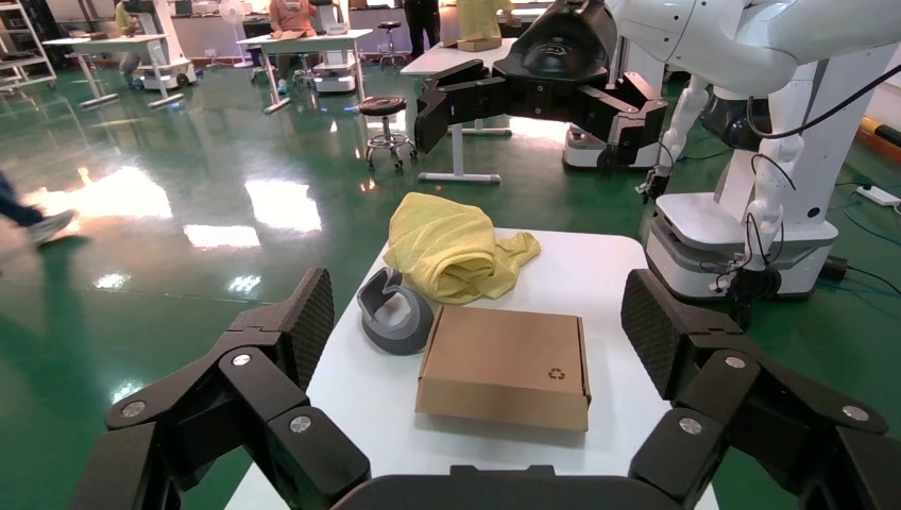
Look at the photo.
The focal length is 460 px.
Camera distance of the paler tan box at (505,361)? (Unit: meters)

0.678 m

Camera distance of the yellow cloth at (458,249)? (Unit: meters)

0.931 m

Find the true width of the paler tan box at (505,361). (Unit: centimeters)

23.3 cm

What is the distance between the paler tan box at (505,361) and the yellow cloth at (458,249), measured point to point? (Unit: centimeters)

31.2 cm

